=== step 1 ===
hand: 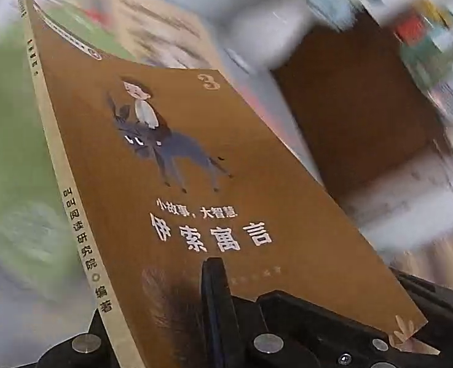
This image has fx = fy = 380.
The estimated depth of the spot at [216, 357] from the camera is 85 mm.
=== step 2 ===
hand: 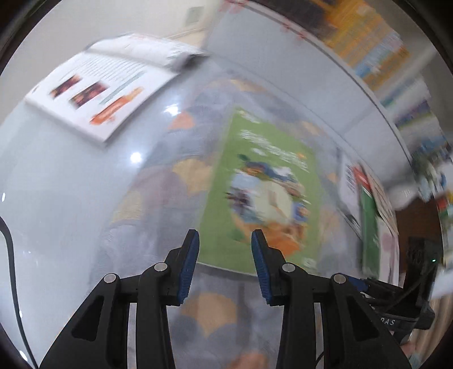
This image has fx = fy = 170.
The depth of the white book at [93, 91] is 178 mm.
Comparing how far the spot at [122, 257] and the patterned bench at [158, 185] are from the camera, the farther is the patterned bench at [158, 185].
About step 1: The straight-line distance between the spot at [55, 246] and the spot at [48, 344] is 67 mm.
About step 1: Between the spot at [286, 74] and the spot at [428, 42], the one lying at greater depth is the spot at [428, 42].
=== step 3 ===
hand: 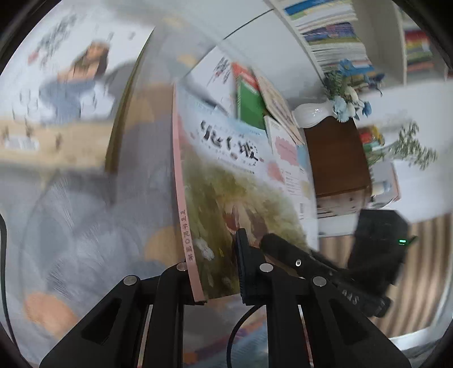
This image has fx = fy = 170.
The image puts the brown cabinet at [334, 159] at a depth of 583 mm.
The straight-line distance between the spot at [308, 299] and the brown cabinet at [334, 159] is 672 mm.
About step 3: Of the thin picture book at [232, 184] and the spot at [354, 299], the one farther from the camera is the thin picture book at [232, 184].
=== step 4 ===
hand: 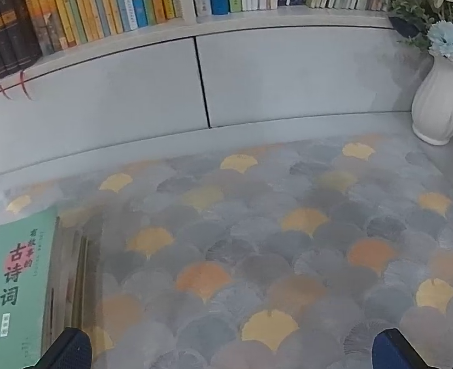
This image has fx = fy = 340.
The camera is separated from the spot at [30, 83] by 478 mm.
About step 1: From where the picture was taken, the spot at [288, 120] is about 684 mm away.
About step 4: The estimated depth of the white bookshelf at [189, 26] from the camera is 466 mm.
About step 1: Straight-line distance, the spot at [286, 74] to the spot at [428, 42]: 470 mm.
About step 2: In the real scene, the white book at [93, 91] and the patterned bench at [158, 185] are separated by 196 mm, point to point.
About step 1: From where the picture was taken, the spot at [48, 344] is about 198 mm away.
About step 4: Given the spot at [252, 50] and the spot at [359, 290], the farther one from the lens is the spot at [252, 50].
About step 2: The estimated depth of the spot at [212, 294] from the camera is 147 mm.
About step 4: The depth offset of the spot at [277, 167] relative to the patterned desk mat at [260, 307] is 160 mm.
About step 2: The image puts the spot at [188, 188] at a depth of 183 mm.
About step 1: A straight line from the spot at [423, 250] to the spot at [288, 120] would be 1365 mm long.
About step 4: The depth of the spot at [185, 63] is 506 mm.
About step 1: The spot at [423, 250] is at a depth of 1652 mm.
